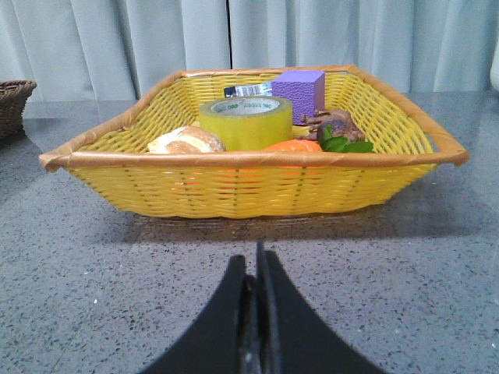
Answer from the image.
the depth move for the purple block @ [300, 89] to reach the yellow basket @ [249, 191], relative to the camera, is closer
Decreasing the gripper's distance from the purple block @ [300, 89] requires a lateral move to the right.
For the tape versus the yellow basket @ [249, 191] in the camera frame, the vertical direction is up.
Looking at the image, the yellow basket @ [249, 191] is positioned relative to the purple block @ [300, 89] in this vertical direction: down.
